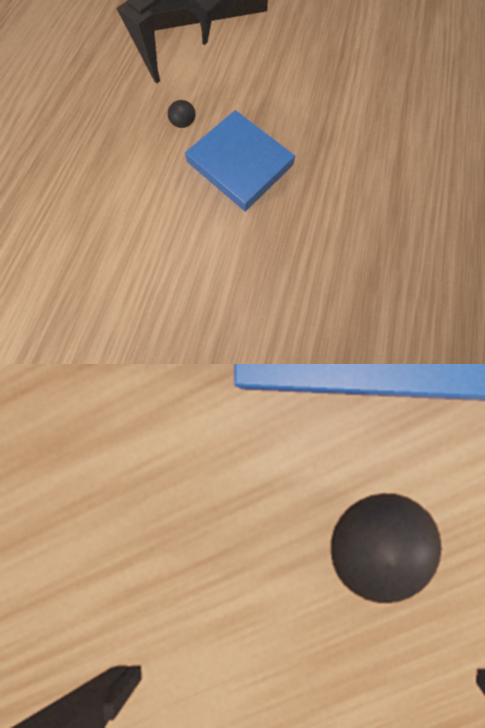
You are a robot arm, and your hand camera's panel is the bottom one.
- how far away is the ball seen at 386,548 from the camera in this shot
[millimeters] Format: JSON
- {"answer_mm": 172}
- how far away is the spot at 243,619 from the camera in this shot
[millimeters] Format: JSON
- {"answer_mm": 226}
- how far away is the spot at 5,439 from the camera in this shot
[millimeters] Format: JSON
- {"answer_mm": 221}
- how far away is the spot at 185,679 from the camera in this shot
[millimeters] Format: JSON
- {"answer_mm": 235}
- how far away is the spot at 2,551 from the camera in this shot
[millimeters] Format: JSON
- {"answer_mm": 231}
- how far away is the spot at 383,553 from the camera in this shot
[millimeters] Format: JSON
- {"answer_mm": 172}
